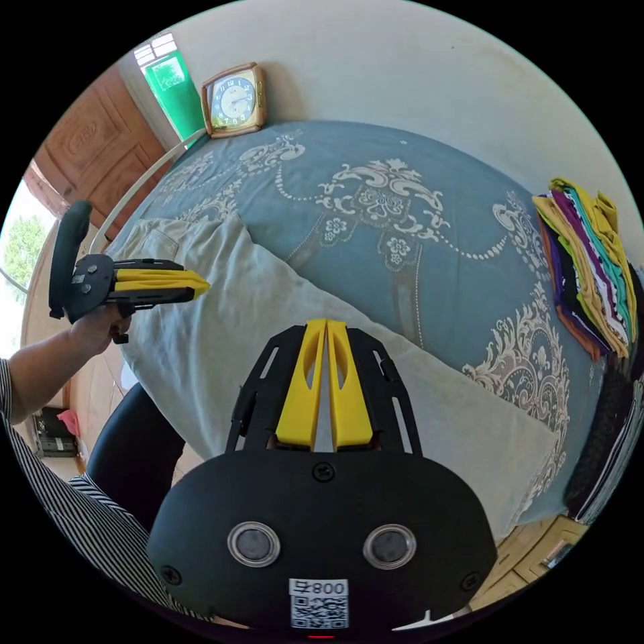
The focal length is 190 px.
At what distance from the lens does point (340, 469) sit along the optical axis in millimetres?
46

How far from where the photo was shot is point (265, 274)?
0.288 m

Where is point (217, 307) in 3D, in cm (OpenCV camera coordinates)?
(-18.2, -3.5, 28.8)

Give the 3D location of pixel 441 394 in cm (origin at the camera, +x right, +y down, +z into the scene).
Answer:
(17.7, 10.0, 23.9)

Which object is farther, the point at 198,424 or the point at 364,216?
the point at 364,216

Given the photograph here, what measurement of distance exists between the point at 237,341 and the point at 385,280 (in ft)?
0.852

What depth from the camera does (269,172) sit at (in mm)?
435

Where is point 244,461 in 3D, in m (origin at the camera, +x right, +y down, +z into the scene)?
(-0.024, 0.041, 0.046)

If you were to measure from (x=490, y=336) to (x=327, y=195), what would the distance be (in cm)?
45.1

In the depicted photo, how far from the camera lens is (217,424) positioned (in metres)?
0.237

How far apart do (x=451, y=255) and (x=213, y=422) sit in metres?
0.516

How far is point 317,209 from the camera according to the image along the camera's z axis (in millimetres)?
367

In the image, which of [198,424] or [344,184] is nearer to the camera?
[198,424]

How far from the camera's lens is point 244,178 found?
44.5 centimetres

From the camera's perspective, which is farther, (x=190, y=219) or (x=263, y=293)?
(x=190, y=219)

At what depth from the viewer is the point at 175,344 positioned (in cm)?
27.8

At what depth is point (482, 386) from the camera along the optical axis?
23.6cm

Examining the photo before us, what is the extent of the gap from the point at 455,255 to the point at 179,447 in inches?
29.77

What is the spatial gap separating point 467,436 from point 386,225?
1.356ft

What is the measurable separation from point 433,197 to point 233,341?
1.773 ft

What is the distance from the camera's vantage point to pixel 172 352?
0.903 ft
